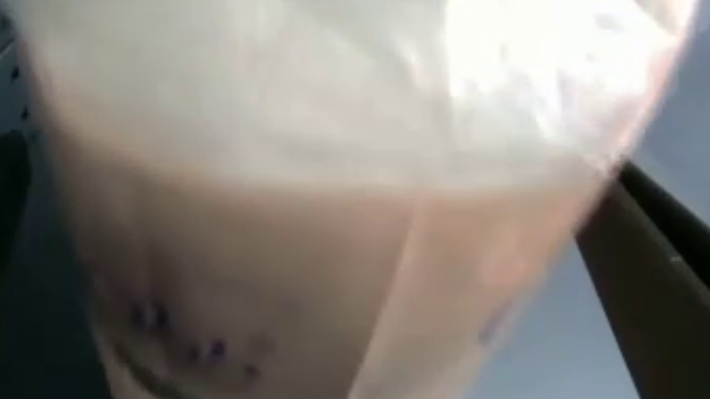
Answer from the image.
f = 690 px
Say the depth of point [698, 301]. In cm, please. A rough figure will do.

9cm

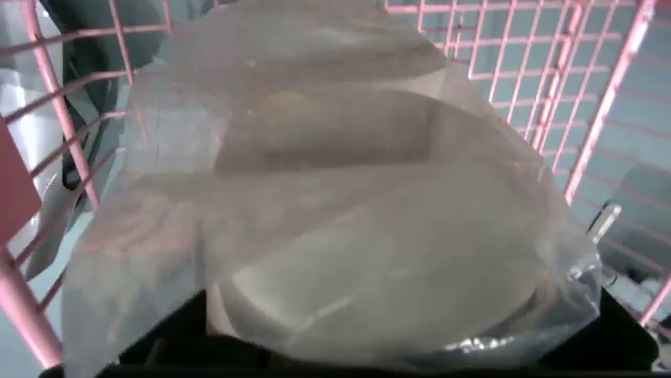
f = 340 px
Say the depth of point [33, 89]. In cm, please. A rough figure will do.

53cm

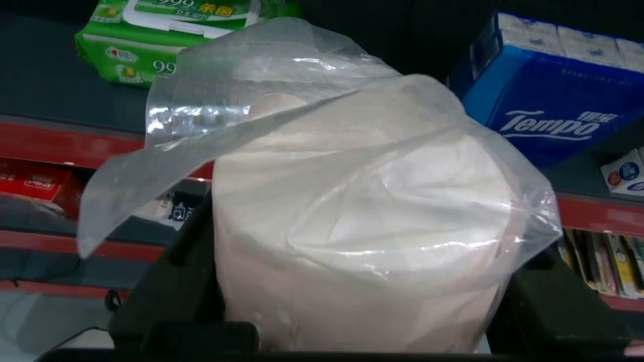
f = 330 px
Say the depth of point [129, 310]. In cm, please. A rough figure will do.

7cm

